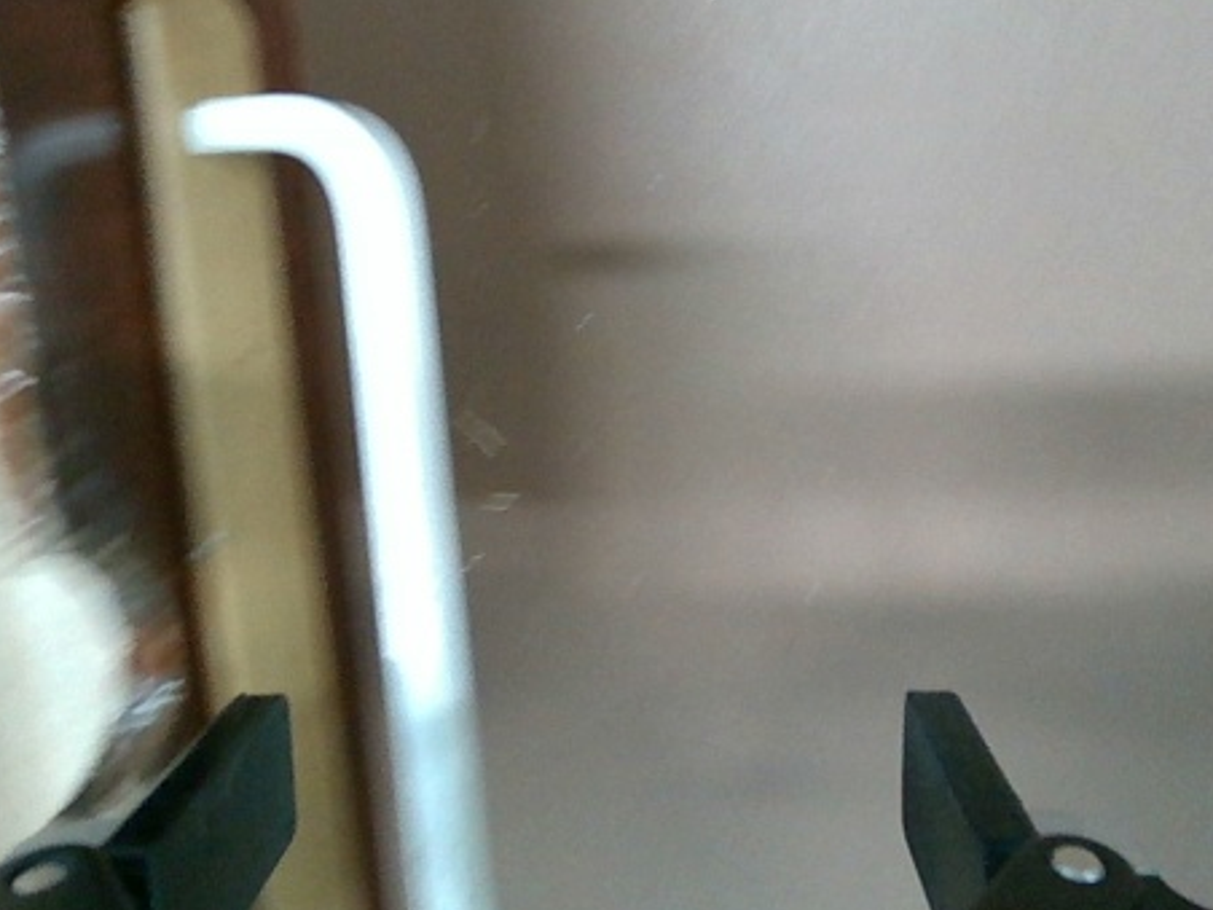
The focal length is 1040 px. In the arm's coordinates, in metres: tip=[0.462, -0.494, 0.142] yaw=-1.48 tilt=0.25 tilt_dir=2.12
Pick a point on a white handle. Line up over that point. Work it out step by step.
White handle: pixel (406, 487)
Spot straight below the gripper: (746, 447)
Gap right in the image ~ -0.033 m
Gap up in the image ~ 0.037 m (measured in the arm's xy plane; from this camera angle, the point appears below the landing spot)
Image right, in the arm's axes = (cos(yaw), sin(yaw)) = (cos(-1.48), sin(-1.48)) = (0.091, -0.996)
Image up, in the arm's axes = (-sin(yaw), cos(yaw)) = (0.996, 0.091)
Move = gap right * image right + gap up * image up = -0.033 * (0.091, -0.996) + 0.037 * (0.996, 0.091) = (0.034, 0.036) m
Target = tip + move = (0.462, -0.494) + (0.034, 0.036) = (0.496, -0.458) m
Distance to move = sqrt(0.034**2 + 0.036**2) = 0.050 m
Lined up already (within 0.02 m)? 0.050 >= 0.02, so no
